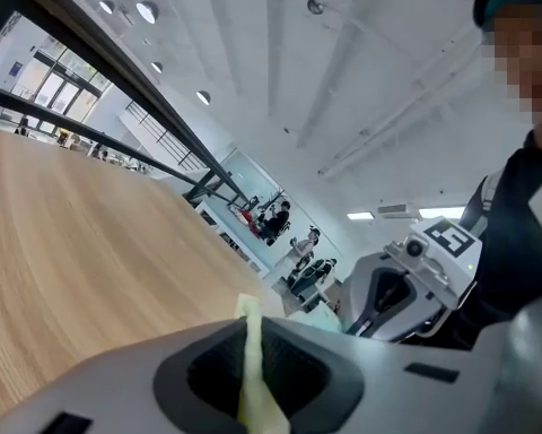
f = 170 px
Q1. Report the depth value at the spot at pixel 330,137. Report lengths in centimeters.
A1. The spot at pixel 330,137 sits about 382.4 cm away.

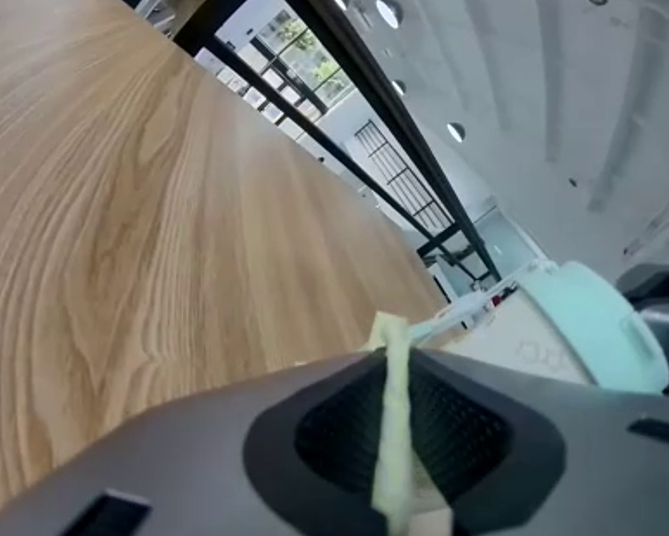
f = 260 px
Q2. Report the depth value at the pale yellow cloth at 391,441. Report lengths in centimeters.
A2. The pale yellow cloth at 391,441 sits about 9.9 cm away.

